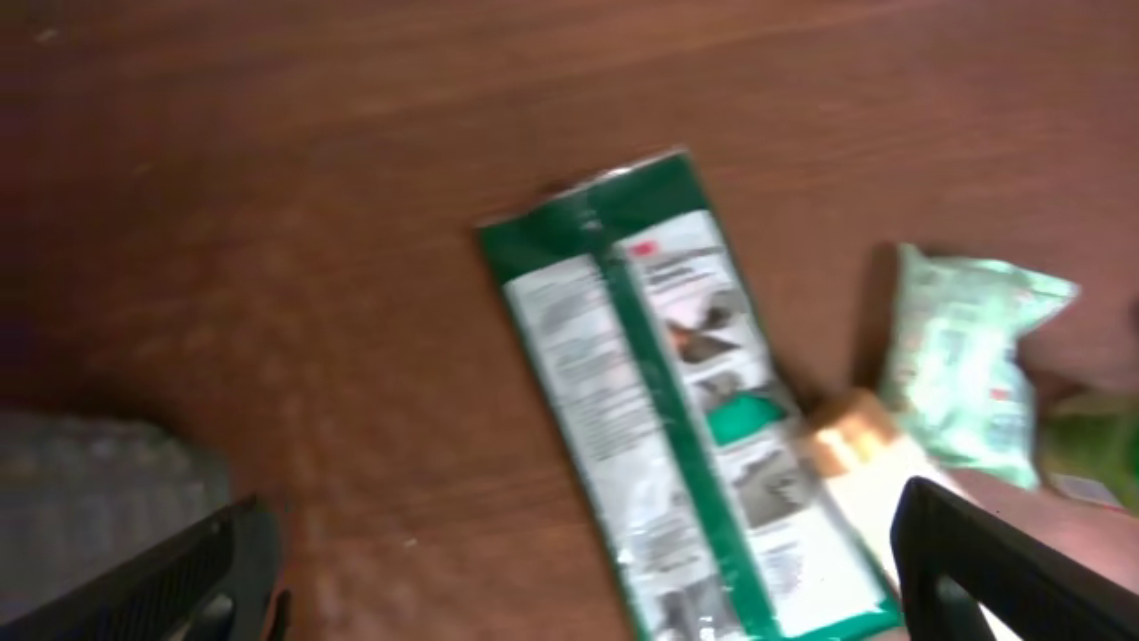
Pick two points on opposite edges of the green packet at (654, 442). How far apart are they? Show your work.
True size ≈ 12.7 cm
Edge pixels: (580, 475), (782, 386)
Size in pixels = √((782 − 580)² + (475 − 386)²) = 221 px
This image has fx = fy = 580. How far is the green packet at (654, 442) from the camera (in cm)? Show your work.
Distance from the camera = focal length × true size ÷ size in pixels = 580 × 12.7 ÷ 221 = 33.3 cm
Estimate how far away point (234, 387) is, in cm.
36.4
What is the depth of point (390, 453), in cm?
35.3
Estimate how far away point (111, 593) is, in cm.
6.3
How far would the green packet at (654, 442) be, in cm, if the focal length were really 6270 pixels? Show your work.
Distance from the camera = focal length × true size ÷ size in pixels = 6270 × 12.7 ÷ 221 = 360.3 cm
